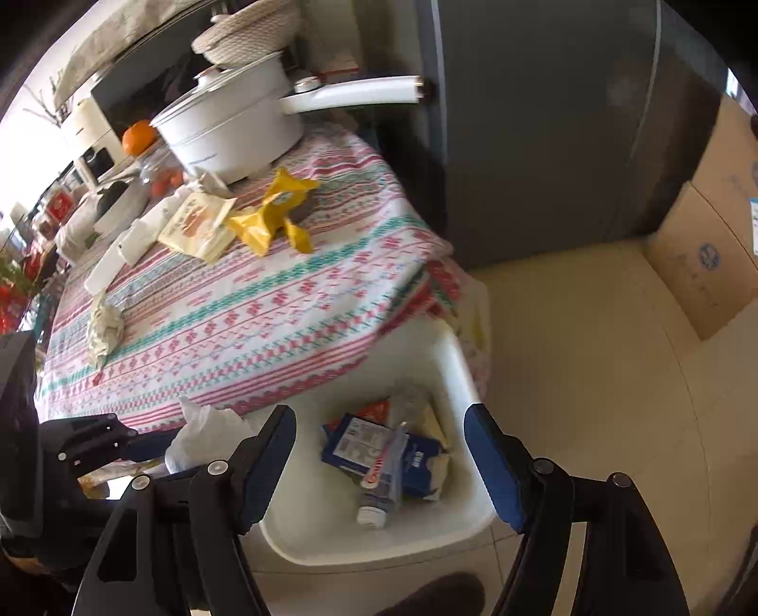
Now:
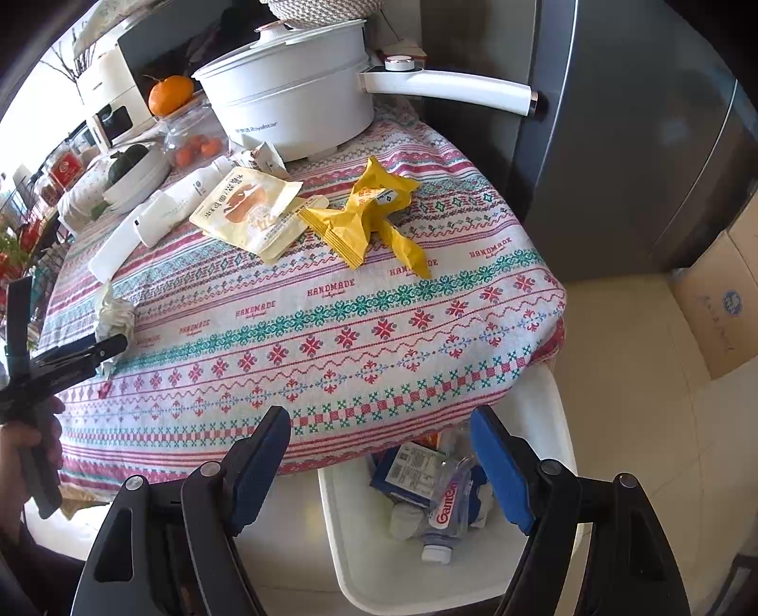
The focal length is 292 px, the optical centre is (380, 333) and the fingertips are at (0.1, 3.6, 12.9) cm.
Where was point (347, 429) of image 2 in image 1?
[247, 375]
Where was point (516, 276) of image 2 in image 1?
[386, 239]
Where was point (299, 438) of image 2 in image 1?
[217, 385]
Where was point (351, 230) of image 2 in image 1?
[259, 228]
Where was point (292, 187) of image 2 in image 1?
[229, 203]
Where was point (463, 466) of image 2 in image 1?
[398, 430]
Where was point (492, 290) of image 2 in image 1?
[363, 254]
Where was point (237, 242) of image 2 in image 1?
[190, 252]
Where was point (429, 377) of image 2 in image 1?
[305, 328]
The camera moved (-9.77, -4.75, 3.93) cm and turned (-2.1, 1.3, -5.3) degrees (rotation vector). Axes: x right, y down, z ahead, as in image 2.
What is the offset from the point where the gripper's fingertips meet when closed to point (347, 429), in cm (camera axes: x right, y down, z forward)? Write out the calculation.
Match in image 1: (247, 375)
Lens distortion: too large to triangulate
Estimated depth ≈ 18.7 cm
Right of the camera ≈ -2.3 cm
Down from the camera ≈ 6.4 cm
Offset = (right, down, depth) − fingertips = (-2.3, 6.4, 18.7) − (0.1, 3.6, 12.9) = (-2.4, 2.8, 5.8) cm
Between the fingers? no
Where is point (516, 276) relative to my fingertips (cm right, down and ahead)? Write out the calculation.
Match in image 1: (386, 239)
Lens distortion: too large to triangulate
Estimated depth ≈ 20.6 cm
Right of the camera ≈ 10.5 cm
Down from the camera ≈ -4.4 cm
Offset = (right, down, depth) − fingertips = (10.5, -4.4, 20.6) − (0.1, 3.6, 12.9) = (10.4, -8.0, 7.7) cm
Between the fingers? no
